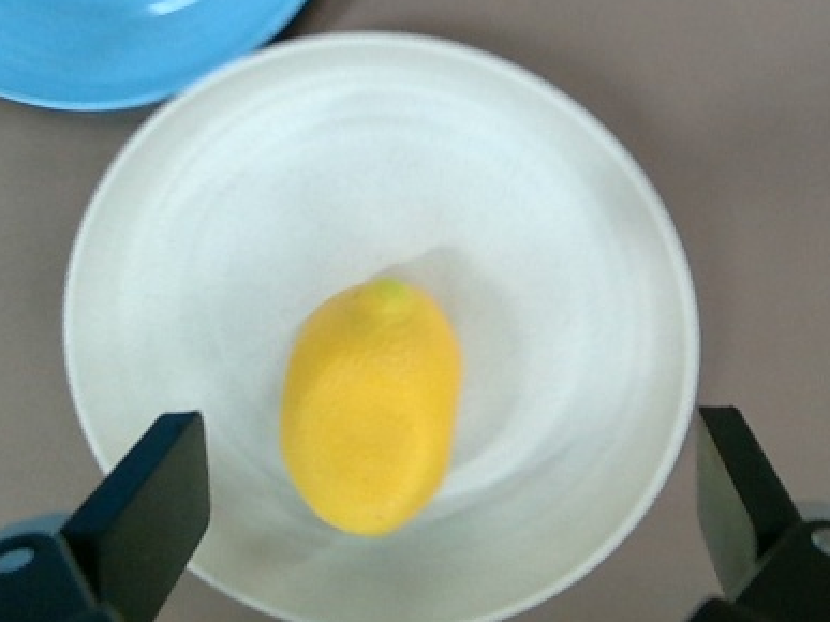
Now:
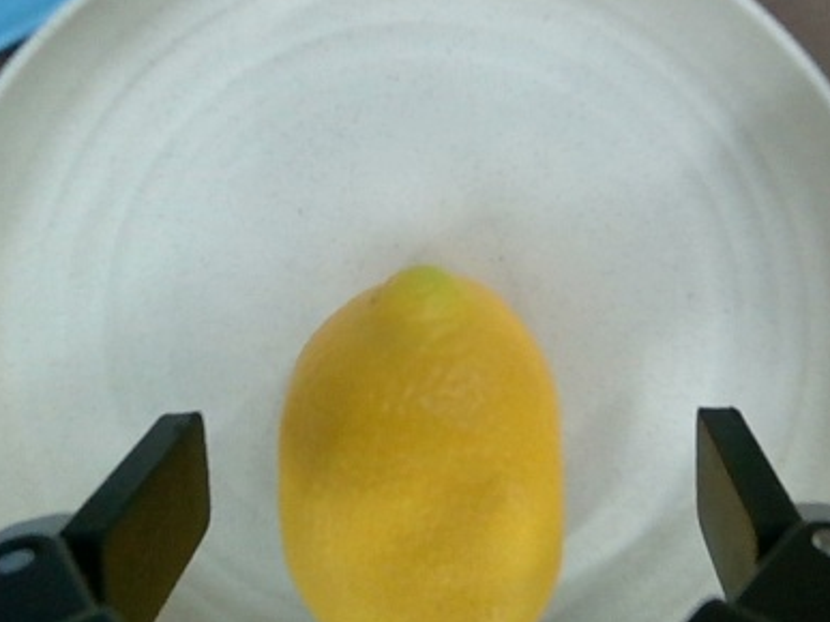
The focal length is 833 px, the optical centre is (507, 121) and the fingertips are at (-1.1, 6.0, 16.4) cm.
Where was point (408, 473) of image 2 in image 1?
[358, 400]
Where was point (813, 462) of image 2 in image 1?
[631, 443]
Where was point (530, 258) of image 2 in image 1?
[465, 280]
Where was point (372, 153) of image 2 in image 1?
[372, 195]
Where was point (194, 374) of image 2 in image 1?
[235, 317]
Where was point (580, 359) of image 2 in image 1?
[488, 351]
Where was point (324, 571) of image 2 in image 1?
[302, 449]
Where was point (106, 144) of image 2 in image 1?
[204, 163]
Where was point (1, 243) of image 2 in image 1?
[129, 217]
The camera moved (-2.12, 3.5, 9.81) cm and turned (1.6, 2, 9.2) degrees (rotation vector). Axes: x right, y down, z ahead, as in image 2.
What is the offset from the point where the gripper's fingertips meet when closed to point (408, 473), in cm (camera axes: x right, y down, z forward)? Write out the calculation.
In image 1: (358, 400)
Lens distortion: small
With the camera's turn undone = (358, 400) rotated by (-1.6, -2, -9.2) degrees = (376, 451)
Shift in x = 376 - 408 = -32 px
Pixels from centre = 376 - 507 = -131 px
Depth = (focal length · move right - pixels from centre · move ahead) / shift = (833 · (-2.12) - (-131) · 9.81) / (-32) = (-1765.96 - (-1285.11)) / (-32) = -480.85 / (-32) = 15.0 cm
Right of the camera = (x - centre x) · depth / focal length = (408 - 507) · 15.0 / 833 = -1.8 cm
Down from the camera = (y - centre y) · depth / focal length = (473 - 121) · 15.0 / 833 = 6.3 cm
Offset = (right, down, depth) - fingertips = (-1.8, 6.3, 15.0) - (-1.1, 6.0, 16.4) = (-0.7, 0.3, -1.4) cm
Is that point where the fingertips would close? yes
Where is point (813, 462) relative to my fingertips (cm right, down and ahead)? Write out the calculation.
In image 1: (631, 443)
Lens distortion: small
With the camera's turn undone = (631, 443) rotated by (-1.6, -2, -9.2) degrees = (655, 446)
Shift in x = 655 - 813 = -158 px
Pixels from centre = 655 - 507 = 148 px
Depth = (focal length · move right - pixels from centre · move ahead) / shift = (833 · (-2.12) - 148 · 9.81) / (-158) = (-1765.96 - 1451.88) / (-158) = -3217.84 / (-158) = 20.4 cm
Right of the camera = (x - centre x) · depth / focal length = (813 - 507) · 20.4 / 833 = 7.5 cm
Down from the camera = (y - centre y) · depth / focal length = (462 - 121) · 20.4 / 833 = 8.4 cm
Offset = (right, down, depth) - fingertips = (7.5, 8.4, 20.4) - (-1.1, 6.0, 16.4) = (8.6, 2.4, 4.0) cm
Is that point where the fingertips would close? no
